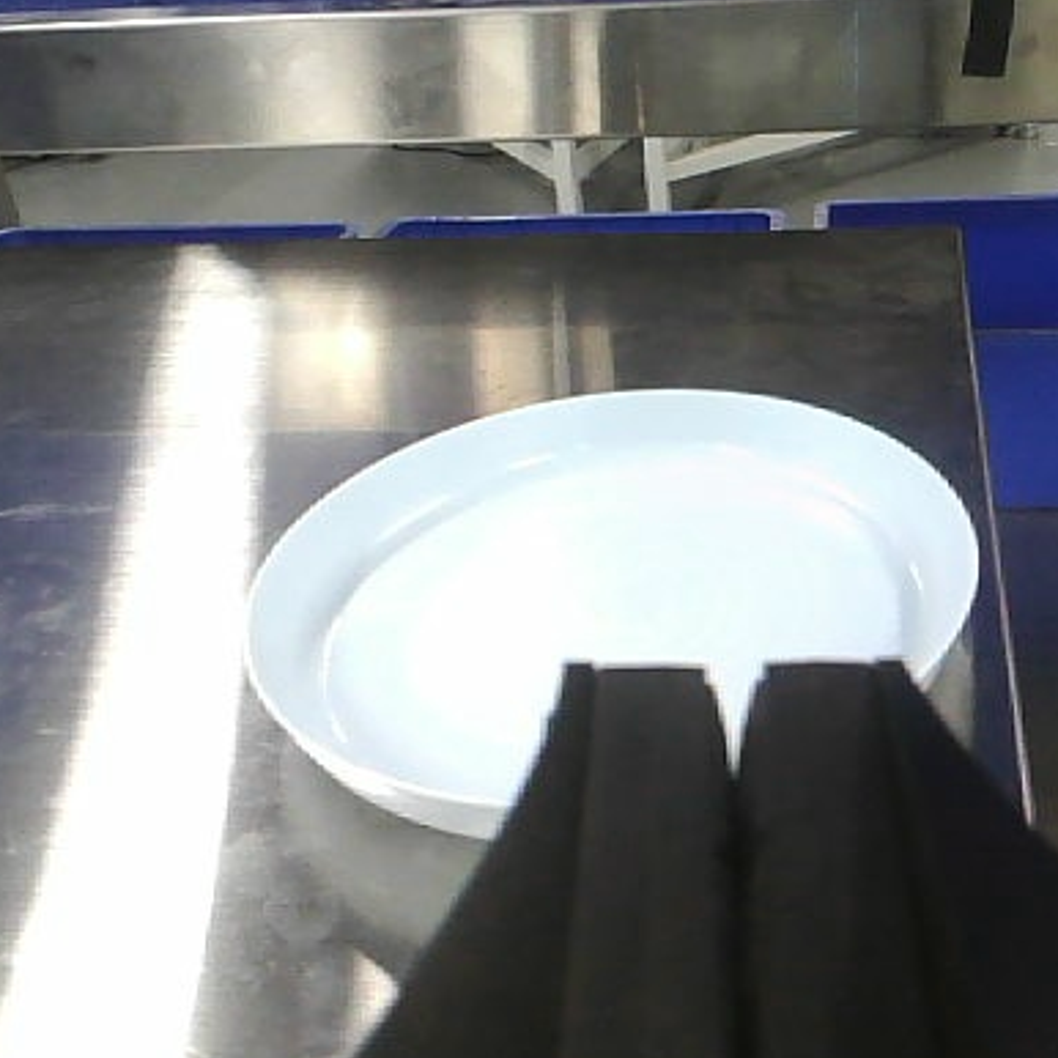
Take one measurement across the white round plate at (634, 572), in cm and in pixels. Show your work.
Actual size ≈ 18.0 cm
Edge pixels: (265, 704), (929, 468)
Size in pixels = √((929 − 265)² + (704 − 468)²) = 705 px
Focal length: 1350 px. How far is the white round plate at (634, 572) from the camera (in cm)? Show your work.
Distance = focal length × actual size / size in pixels = 1350 × 18.0 / 705 = 34.5 cm
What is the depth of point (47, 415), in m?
0.490
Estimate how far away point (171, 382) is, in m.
0.508
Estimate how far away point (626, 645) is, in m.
0.343
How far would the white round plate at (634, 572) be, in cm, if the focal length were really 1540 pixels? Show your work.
Distance = focal length × actual size / size in pixels = 1540 × 18.0 / 705 = 39.3 cm
